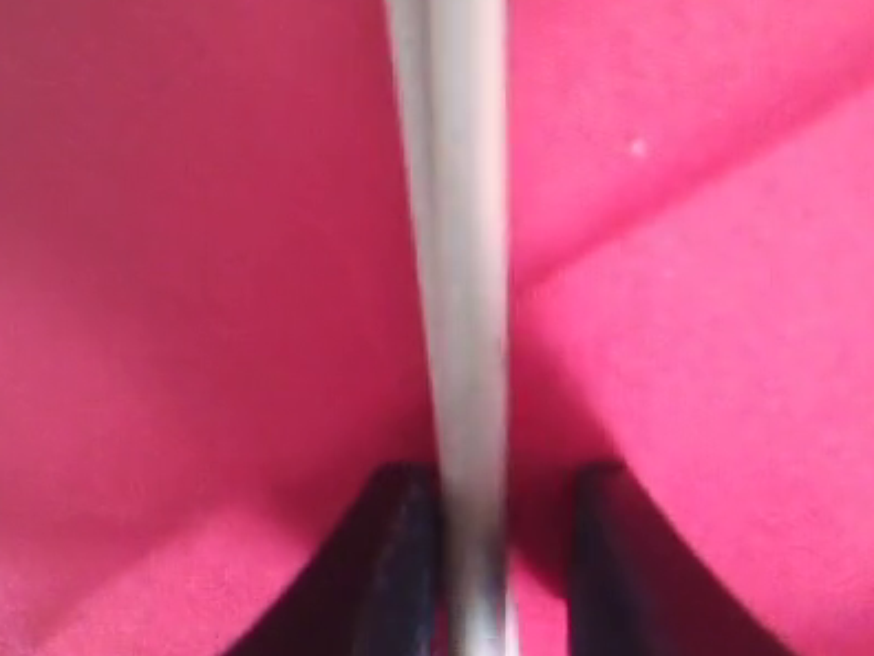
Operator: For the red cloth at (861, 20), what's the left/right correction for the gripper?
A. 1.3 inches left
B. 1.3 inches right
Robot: B
